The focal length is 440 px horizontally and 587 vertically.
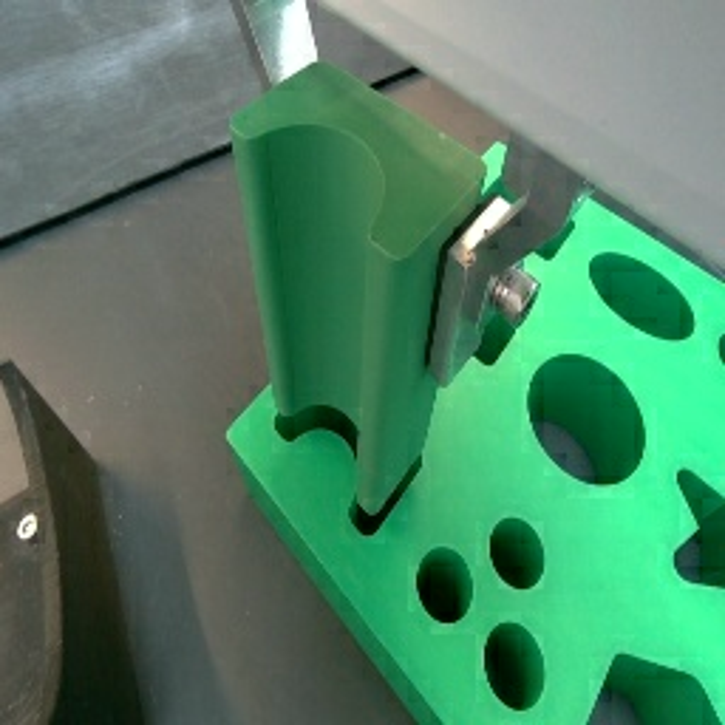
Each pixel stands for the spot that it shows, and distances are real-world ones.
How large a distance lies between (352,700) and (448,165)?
17.8 cm

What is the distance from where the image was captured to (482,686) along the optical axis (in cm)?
15.7

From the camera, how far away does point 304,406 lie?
19.8 centimetres

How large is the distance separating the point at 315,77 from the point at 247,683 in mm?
193

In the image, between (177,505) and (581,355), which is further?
(177,505)

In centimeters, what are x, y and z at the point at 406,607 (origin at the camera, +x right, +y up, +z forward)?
(2.0, -7.1, 16.9)

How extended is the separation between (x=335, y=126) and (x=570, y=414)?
0.190 m

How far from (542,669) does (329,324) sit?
4.87 inches

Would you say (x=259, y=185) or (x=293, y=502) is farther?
(x=293, y=502)

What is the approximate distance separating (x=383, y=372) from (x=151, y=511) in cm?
17.8

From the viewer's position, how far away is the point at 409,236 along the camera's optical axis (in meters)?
0.099

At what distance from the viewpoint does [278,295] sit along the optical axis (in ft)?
0.524

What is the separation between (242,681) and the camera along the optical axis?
0.667ft

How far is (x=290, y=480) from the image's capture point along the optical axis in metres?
0.193

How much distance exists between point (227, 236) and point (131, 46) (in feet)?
0.460

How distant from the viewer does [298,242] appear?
0.484ft

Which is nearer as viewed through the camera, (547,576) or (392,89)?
(547,576)

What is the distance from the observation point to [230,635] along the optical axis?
212 millimetres

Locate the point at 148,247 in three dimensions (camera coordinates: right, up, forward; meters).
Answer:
(-0.153, 0.064, 0.327)

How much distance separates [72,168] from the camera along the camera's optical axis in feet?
1.100

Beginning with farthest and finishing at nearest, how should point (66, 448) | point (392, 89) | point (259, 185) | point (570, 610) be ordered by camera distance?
point (392, 89), point (66, 448), point (570, 610), point (259, 185)

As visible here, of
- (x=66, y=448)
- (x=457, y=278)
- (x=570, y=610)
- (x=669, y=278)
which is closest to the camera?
(x=457, y=278)

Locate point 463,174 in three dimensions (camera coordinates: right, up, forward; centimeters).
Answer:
(2.7, 3.4, 10.7)
